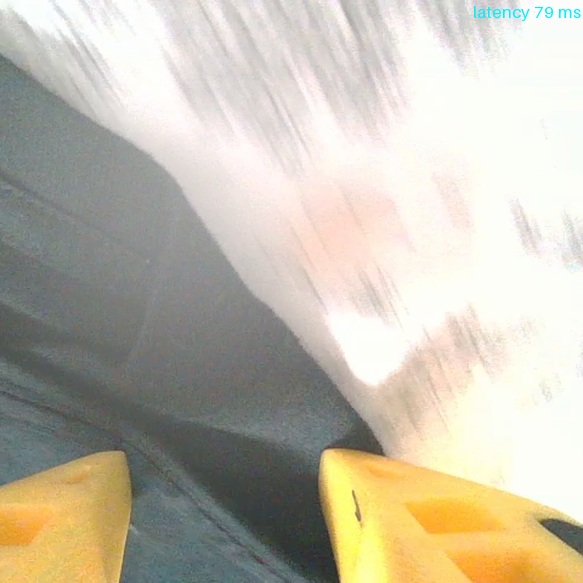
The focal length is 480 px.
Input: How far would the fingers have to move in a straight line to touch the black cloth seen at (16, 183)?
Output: About 2.6 inches
